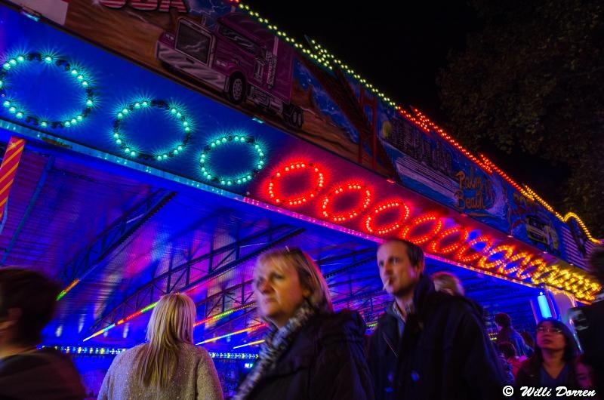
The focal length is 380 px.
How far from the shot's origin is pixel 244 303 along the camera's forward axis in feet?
42.7

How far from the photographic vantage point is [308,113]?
15.6 ft

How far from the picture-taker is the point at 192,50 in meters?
3.68

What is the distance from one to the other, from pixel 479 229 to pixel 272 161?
18.7 feet

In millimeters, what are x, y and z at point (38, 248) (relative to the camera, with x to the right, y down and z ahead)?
(-5059, 934, 7359)

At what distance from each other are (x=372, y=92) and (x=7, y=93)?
15.6ft

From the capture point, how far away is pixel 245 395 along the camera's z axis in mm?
1628

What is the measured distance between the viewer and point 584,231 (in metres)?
13.8

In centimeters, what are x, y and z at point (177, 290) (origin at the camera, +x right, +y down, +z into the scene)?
(-327, 238, 1011)

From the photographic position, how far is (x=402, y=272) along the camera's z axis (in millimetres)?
2438

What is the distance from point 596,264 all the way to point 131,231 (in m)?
6.12

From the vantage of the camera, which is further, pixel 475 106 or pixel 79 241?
pixel 475 106

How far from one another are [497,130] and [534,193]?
2.57m

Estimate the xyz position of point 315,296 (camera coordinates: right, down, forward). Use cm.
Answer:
(7, 45, 179)

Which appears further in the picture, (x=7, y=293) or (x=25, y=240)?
(x=25, y=240)

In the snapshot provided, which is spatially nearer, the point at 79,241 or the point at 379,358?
the point at 379,358

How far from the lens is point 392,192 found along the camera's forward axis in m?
6.07

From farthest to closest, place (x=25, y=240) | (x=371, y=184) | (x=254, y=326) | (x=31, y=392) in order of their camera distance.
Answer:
(x=254, y=326) > (x=25, y=240) > (x=371, y=184) > (x=31, y=392)

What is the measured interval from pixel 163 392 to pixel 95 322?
13.8 meters

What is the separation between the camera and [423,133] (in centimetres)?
730

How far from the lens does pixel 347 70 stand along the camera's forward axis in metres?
5.73

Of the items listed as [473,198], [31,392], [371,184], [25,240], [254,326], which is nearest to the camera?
[31,392]

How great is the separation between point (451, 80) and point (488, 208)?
491 cm
